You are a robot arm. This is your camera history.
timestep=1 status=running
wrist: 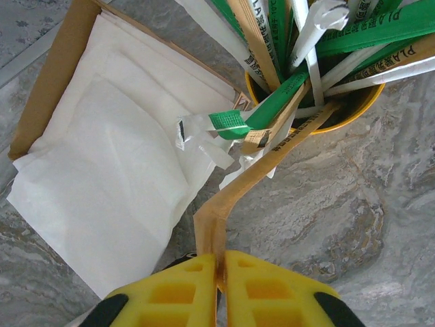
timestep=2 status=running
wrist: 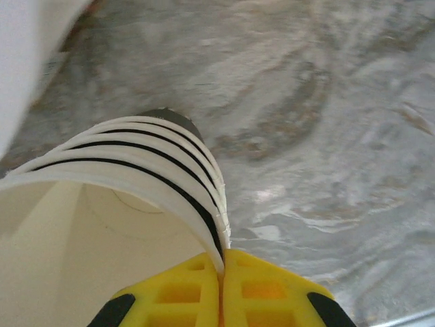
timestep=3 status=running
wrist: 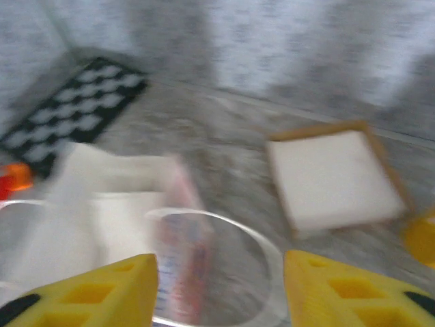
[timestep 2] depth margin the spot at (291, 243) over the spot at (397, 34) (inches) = 2.6
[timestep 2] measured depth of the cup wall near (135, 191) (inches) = 2.8
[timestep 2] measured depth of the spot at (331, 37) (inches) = 8.9
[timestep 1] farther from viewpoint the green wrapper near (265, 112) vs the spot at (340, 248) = spot at (340, 248)
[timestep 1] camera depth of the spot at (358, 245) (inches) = 11.1
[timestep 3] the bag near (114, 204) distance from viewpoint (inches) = 10.9
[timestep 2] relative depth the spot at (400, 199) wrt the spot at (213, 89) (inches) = 2.2
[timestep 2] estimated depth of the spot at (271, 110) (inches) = 9.6
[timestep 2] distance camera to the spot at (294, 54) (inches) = 9.0
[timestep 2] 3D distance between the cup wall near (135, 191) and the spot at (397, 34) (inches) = 10.6
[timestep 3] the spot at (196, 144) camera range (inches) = 24.8
